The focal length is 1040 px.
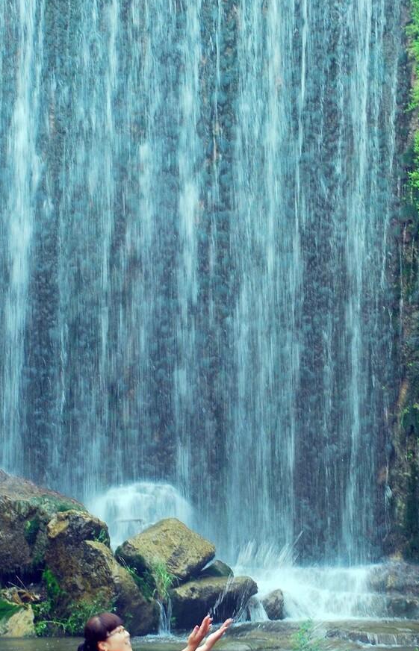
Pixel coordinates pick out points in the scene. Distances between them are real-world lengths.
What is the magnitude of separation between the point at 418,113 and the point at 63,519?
737 centimetres

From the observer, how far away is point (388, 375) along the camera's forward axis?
46.3 feet

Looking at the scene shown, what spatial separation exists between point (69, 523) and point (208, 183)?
6.59 meters

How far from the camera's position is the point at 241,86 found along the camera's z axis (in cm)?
1595

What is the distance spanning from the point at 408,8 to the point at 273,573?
8125 millimetres

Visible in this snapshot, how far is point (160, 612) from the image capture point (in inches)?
424

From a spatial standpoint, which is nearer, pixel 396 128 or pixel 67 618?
pixel 67 618

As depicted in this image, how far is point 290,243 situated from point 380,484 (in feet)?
12.3

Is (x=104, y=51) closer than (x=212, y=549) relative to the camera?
No

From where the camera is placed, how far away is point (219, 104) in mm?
16003

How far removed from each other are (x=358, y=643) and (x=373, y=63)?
867 centimetres

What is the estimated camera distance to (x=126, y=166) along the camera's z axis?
16196mm

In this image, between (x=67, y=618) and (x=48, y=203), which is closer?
(x=67, y=618)

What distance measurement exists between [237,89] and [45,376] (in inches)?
208

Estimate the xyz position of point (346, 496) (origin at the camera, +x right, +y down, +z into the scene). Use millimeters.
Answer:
(1872, 2324, 14152)

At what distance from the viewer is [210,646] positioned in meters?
3.65

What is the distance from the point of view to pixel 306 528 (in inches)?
563

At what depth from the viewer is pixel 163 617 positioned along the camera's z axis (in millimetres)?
10794

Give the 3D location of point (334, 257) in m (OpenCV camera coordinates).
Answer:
(1.79, -0.98, 14.90)

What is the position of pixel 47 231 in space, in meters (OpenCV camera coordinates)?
(-2.52, -1.46, 16.16)

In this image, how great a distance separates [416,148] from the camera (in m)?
14.2
